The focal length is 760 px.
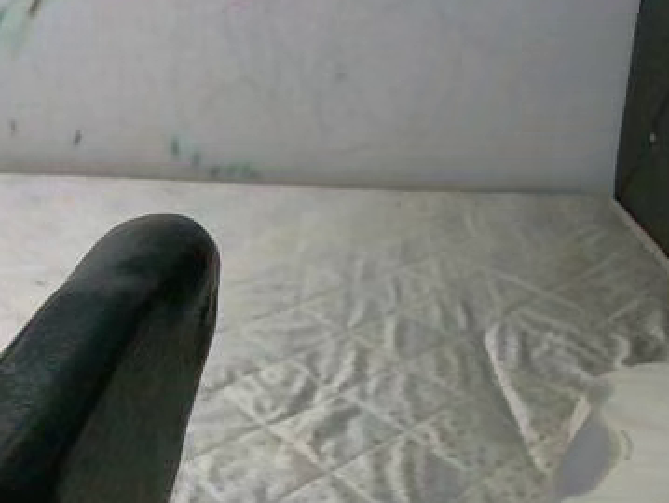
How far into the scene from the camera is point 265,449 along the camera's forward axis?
737 mm

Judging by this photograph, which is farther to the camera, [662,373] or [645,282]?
[645,282]

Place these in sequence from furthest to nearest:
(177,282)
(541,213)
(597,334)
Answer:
1. (541,213)
2. (597,334)
3. (177,282)

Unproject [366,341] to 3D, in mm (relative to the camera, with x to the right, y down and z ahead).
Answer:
(39, 107, 911)

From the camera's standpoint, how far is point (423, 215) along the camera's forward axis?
1258 millimetres

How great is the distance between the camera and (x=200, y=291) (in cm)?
9.5

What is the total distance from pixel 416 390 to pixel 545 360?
0.545 ft

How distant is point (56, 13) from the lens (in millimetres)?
1346

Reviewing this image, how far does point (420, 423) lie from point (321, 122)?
2.417ft

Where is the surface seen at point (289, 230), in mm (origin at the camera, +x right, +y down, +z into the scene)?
(-67, -35, 1201)

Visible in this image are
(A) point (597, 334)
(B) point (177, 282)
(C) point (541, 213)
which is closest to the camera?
(B) point (177, 282)

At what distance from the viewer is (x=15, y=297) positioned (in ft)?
3.284

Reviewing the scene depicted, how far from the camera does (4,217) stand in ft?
4.042

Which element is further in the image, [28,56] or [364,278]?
[28,56]

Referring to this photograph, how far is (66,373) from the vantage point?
70 mm

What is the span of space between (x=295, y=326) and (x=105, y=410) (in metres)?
0.875

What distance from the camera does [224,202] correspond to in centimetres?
130.3

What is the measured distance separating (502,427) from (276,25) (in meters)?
0.840

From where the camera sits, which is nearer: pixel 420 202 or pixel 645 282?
pixel 645 282

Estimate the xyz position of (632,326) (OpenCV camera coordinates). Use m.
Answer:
(0.379, 0.096, 0.938)

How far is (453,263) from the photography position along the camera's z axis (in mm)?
1098

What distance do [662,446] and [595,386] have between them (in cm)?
15.7

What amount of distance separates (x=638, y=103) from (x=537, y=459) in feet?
2.473
